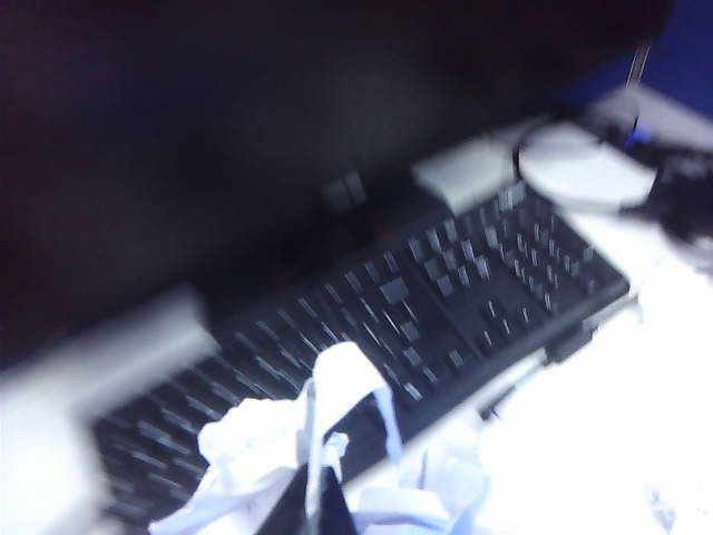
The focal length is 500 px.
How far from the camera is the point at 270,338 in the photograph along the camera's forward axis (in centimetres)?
40.8

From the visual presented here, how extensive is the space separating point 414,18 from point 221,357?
0.281 m

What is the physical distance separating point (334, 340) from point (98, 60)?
25.5 centimetres

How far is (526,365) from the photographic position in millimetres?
402

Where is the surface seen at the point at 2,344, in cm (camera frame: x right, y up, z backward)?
(-20.4, -4.3, -28.5)

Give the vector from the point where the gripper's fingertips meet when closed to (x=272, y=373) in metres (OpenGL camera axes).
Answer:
(-0.063, -0.044, -0.297)

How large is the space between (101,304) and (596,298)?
36.0 cm

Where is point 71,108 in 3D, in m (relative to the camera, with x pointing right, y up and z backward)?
(-0.127, 0.069, -0.220)

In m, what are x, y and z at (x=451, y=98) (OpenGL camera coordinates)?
(0.057, 0.114, -0.339)

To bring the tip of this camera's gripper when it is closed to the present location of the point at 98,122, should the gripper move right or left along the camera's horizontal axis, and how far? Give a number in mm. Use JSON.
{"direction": "left", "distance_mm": 112}

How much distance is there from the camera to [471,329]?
40.1 centimetres

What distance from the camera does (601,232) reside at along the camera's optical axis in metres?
0.467

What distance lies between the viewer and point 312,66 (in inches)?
10.54

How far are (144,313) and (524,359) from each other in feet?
1.127

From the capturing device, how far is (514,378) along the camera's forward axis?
397 mm

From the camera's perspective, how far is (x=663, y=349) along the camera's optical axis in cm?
39.4

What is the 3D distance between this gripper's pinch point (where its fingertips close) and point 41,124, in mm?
205

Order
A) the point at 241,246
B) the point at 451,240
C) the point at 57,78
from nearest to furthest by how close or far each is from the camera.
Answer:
1. the point at 57,78
2. the point at 241,246
3. the point at 451,240

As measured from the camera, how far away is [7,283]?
261 mm

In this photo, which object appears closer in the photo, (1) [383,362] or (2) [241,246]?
(2) [241,246]

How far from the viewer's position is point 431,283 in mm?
425

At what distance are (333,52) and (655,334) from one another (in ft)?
1.068

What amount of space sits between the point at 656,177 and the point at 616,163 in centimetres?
5.0

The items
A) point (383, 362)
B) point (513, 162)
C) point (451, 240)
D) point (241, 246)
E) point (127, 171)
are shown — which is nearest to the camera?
point (127, 171)

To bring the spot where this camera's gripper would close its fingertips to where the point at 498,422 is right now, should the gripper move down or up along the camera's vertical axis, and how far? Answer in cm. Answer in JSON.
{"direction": "down", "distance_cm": 7.7}

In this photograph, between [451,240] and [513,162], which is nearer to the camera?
[451,240]

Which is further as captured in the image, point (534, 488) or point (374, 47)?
point (534, 488)
